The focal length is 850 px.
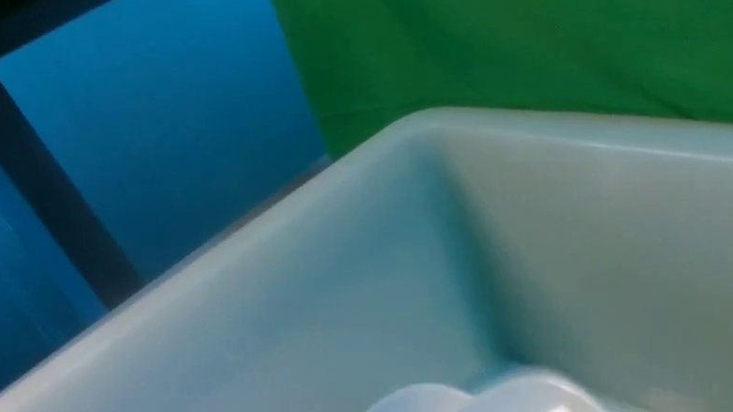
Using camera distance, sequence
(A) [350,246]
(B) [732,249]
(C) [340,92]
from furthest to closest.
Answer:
1. (C) [340,92]
2. (A) [350,246]
3. (B) [732,249]

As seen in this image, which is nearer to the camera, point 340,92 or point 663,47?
point 663,47

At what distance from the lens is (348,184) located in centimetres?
39.0

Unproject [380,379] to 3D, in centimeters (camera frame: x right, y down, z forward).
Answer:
(0.6, 8.5, 41.2)

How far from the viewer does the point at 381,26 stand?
452mm

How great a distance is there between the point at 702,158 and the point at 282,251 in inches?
7.07

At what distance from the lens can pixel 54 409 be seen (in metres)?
0.337

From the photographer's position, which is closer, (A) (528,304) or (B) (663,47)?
(B) (663,47)

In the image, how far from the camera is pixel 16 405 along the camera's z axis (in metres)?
0.334

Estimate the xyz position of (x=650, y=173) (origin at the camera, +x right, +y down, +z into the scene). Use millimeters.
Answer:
(109, -13, 321)

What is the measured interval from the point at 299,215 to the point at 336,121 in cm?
15.6

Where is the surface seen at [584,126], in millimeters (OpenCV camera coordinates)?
(91, -33, 352)

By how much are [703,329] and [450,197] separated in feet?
0.447

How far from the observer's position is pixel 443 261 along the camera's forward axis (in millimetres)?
425

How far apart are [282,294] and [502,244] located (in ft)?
0.369

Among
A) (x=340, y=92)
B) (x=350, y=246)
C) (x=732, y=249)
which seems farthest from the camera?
(x=340, y=92)

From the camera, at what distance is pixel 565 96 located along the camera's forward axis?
387 mm

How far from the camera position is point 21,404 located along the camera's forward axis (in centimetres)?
33.4

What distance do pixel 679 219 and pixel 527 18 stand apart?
11.4cm

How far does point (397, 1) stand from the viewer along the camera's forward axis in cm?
43.3

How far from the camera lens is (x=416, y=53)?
0.443 meters

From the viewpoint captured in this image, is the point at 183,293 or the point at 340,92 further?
the point at 340,92

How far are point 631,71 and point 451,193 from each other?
0.108 metres
